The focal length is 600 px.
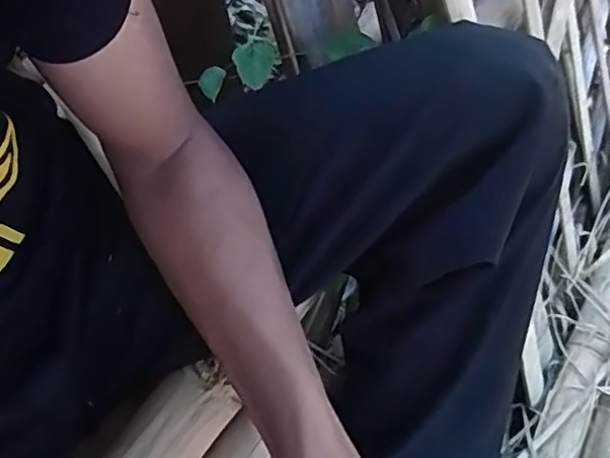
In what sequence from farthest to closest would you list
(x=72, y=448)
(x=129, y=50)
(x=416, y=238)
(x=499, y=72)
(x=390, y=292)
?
(x=72, y=448) > (x=390, y=292) > (x=416, y=238) > (x=499, y=72) > (x=129, y=50)

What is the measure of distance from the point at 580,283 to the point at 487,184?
19.02 inches

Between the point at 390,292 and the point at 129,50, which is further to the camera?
the point at 390,292

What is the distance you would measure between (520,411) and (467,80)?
18.57 inches

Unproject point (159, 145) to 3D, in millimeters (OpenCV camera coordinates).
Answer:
(-83, -48, 333)

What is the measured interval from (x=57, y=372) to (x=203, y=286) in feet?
0.375

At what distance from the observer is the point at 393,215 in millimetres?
368

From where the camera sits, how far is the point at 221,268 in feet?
1.114

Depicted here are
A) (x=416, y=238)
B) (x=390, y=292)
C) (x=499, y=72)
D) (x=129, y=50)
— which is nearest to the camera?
(x=129, y=50)

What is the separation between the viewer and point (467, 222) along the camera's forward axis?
0.348 m

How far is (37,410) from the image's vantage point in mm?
370

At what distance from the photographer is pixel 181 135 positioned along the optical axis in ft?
1.104

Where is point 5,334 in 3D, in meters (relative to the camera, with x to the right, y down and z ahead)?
(-0.189, 0.066, 0.379)

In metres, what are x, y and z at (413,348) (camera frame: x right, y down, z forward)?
(0.071, 0.077, 0.413)

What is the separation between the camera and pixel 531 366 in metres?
0.671

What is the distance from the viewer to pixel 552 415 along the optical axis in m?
0.688

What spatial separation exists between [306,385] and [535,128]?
0.182 metres

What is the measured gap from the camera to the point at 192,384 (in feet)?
1.397

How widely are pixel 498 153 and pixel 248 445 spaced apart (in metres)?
0.268

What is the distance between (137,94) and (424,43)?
0.603 ft

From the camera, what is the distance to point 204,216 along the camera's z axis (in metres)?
0.343

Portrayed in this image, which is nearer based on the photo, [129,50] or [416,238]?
[129,50]
